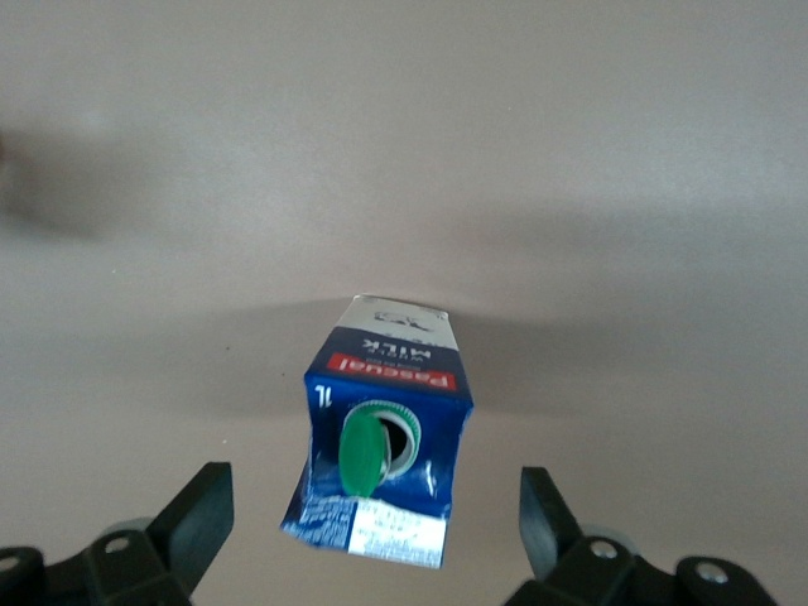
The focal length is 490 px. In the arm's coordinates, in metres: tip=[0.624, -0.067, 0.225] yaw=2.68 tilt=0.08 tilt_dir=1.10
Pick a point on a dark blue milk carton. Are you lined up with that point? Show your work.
Dark blue milk carton: pixel (388, 392)
Going straight down, the gripper lands at: (380, 463)
Error right in the picture: about 0.002 m
Error up in the picture: about 0.021 m
Picture right, in the arm's axes = (cos(yaw), sin(yaw)) = (cos(2.68), sin(2.68)) = (-0.895, 0.445)
Picture up, in the arm's axes = (-sin(yaw), cos(yaw)) = (-0.445, -0.895)
Move = error right * picture right + error up * picture up = 0.002 * (-0.895, 0.445) + 0.021 * (-0.445, -0.895) = (-0.011, -0.018) m
Target = tip + move = (0.624, -0.067) + (-0.011, -0.018) = (0.613, -0.085) m
Distance to move = sqrt((-0.011)^2 + (-0.018)^2) = 0.021 m
Lined up (within 0.02 m)? 0.021 >= 0.02, so no
